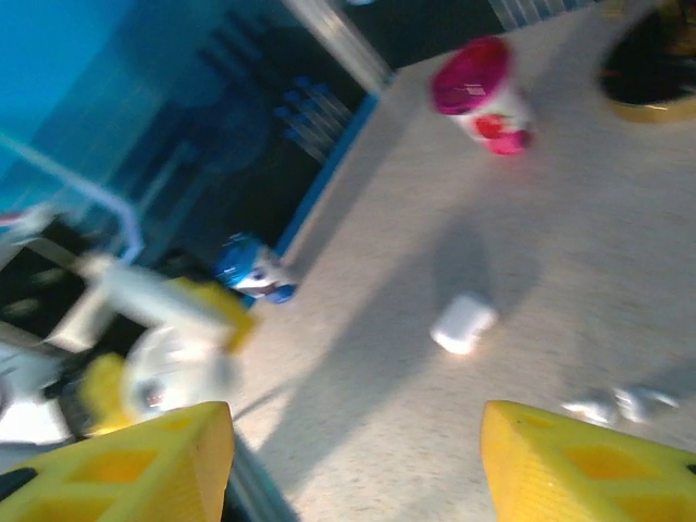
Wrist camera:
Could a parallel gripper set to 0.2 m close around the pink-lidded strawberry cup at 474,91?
Yes
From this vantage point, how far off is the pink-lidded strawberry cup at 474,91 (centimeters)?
About 42.7 cm
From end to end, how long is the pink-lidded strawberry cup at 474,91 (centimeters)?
About 12.0 cm
